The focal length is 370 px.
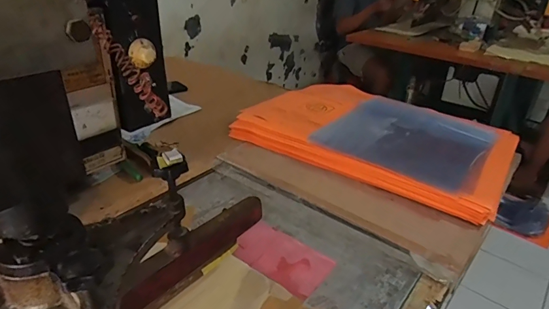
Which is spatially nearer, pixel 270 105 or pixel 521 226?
pixel 270 105

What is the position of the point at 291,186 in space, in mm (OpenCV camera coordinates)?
(31, 56, 664)

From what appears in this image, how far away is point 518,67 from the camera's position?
191.1cm

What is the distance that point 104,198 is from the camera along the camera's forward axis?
0.63m

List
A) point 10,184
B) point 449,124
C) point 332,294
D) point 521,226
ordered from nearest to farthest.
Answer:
point 10,184, point 332,294, point 449,124, point 521,226

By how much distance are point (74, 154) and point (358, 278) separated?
376mm

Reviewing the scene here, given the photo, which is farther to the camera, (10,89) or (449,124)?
(449,124)

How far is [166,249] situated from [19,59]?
248 mm

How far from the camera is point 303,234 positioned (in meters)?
0.56

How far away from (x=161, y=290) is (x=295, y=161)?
40.4 cm

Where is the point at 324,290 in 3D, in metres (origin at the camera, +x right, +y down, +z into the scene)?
(0.062, 0.169, 0.462)

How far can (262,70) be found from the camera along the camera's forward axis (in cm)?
256.8

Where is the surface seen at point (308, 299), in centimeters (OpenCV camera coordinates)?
(4.2, 17.5, 45.1)

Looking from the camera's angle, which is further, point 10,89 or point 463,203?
point 463,203

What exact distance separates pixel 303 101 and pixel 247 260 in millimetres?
505

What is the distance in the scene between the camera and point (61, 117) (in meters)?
0.24

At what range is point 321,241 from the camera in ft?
1.78

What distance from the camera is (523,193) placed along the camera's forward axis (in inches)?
93.53

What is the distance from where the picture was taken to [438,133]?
77.3 cm

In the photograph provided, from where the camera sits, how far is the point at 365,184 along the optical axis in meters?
0.67

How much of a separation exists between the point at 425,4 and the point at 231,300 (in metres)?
2.66

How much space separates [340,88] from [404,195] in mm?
444

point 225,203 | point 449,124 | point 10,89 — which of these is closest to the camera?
point 10,89
